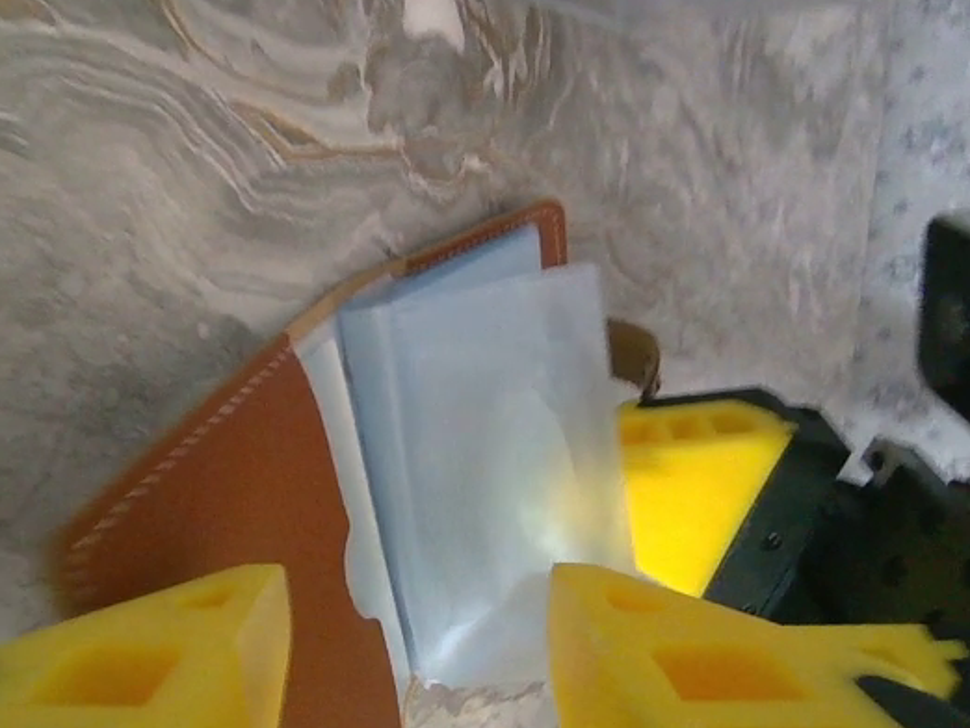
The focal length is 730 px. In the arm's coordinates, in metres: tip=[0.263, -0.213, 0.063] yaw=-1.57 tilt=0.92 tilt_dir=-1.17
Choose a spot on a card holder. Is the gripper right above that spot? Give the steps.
Card holder: pixel (246, 485)
Where the gripper would land: (224, 522)
Offset right in the image ≈ 0.006 m
Offset up in the image ≈ 0.005 m
Image right, in the arm's axes = (cos(yaw), sin(yaw)) = (cos(-1.57), sin(-1.57)) = (0.001, -1.000)
Image up, in the arm's axes = (-sin(yaw), cos(yaw)) = (1.000, 0.001)
Move = offset right × image right + offset up × image up = 0.006 × (0.001, -1.000) + 0.005 × (1.000, 0.001) = (0.005, -0.006) m
Goal = tip + move = (0.263, -0.213) + (0.005, -0.006) = (0.268, -0.219) m
Length of the move = √(0.005² + (-0.006)²) = 0.008 m
Lined up (within 0.02 m)? 0.008 < 0.02, so yes
